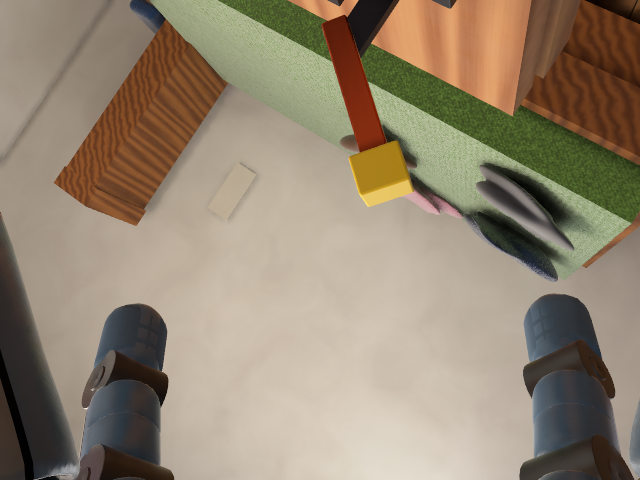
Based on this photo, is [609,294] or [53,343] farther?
[53,343]

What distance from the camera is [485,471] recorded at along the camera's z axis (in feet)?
9.284

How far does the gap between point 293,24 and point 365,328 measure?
1651mm

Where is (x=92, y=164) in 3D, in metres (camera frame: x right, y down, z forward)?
(-1.100, -0.365, 2.962)

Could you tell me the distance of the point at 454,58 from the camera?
0.636 meters

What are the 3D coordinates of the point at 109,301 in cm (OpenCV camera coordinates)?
(-118.7, 34.7, 345.6)

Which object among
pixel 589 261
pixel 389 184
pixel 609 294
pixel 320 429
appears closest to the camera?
pixel 389 184

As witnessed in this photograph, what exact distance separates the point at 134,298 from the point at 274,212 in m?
0.928

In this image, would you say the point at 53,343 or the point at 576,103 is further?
the point at 53,343

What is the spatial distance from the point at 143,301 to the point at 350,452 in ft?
4.560

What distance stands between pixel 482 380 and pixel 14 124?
3092mm

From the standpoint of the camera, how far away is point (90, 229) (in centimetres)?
357.2

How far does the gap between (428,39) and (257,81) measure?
2277 millimetres

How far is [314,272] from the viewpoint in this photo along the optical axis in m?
3.200

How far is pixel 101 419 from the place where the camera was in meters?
0.143

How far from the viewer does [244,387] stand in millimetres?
3177

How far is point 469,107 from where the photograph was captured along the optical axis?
5.654 feet

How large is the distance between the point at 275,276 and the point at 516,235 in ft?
4.455

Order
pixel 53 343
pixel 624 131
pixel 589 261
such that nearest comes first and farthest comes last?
pixel 624 131 < pixel 589 261 < pixel 53 343

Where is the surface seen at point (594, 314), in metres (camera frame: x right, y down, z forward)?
(1.272, 0.345, 2.841)

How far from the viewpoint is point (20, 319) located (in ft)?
0.178

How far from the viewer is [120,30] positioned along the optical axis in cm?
378.0

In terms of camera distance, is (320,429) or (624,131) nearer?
(624,131)
